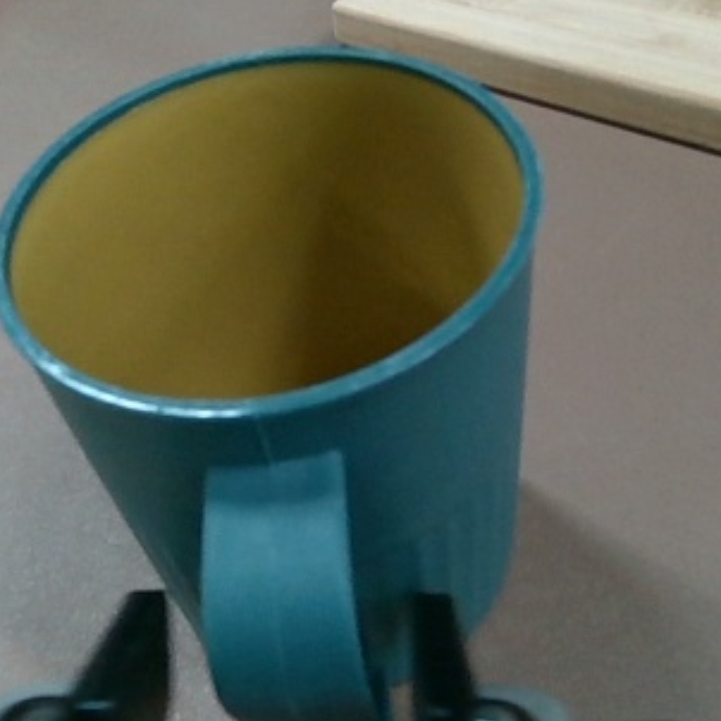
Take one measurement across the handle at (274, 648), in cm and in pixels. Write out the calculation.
Physical size ≈ 1.8 cm
Edge pixels: (210, 661), (358, 632)
Size in pixels = √((358 - 210)² + (661 - 632)²) = 151 px
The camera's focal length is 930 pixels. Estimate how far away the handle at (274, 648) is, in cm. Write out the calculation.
Distance = focal length · physical size / size in pixels = 930 · 1.8 / 151 = 11.1 cm
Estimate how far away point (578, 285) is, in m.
0.251
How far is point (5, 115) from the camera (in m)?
0.352
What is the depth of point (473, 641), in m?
0.185
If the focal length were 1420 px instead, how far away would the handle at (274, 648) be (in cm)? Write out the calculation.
Distance = focal length · physical size / size in pixels = 1420 · 1.8 / 151 = 16.9 cm
